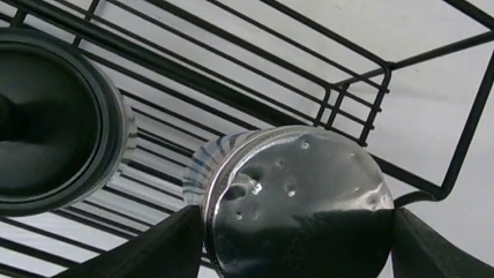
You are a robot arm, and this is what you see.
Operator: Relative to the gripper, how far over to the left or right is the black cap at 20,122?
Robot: Roughly 0.08 metres left for the black cap at 20,122.
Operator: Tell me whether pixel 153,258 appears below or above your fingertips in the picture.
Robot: Pixel 153,258 appears below the fingertips in the picture.
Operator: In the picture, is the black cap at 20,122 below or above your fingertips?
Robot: In the picture, the black cap at 20,122 is above the fingertips.
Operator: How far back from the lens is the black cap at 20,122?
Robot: Somewhere near 0.13 metres.
